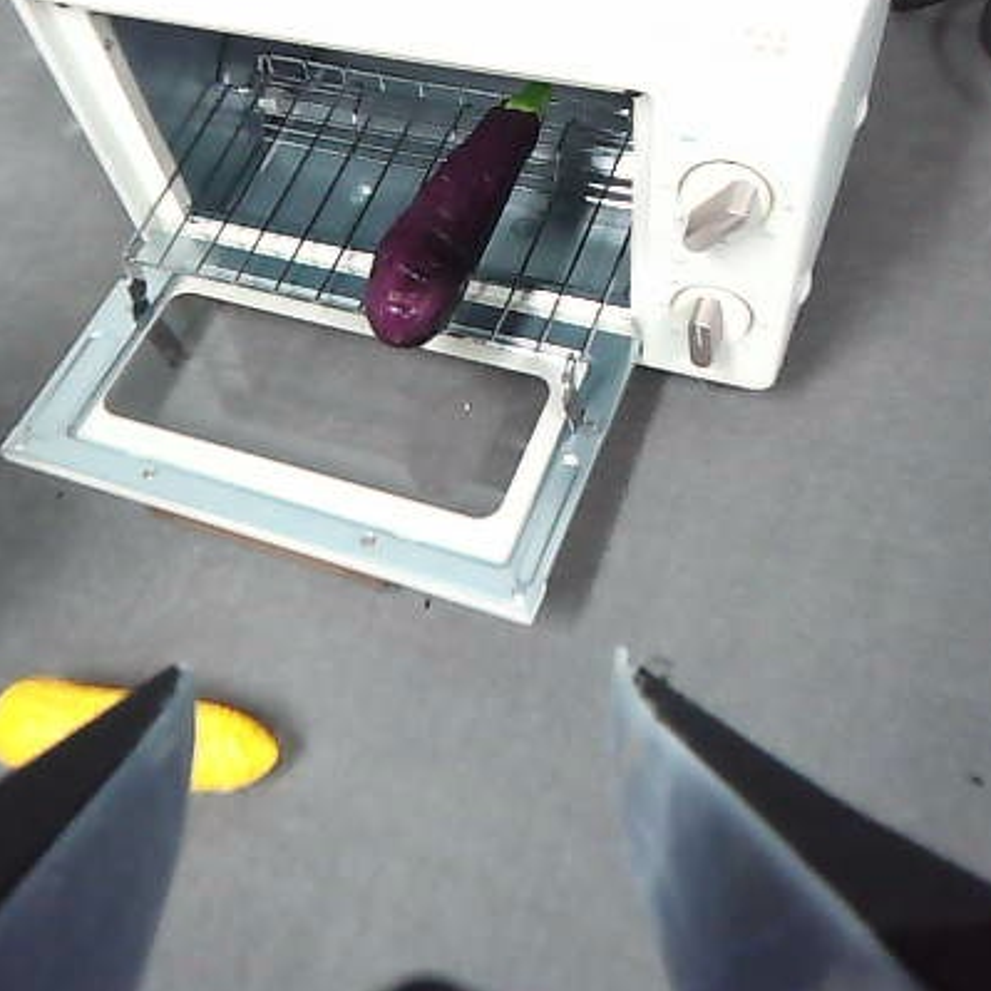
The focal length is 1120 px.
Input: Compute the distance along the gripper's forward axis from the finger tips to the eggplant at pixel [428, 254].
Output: 37.8 cm
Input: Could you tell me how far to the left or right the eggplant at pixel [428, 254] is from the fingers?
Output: 0.8 cm right
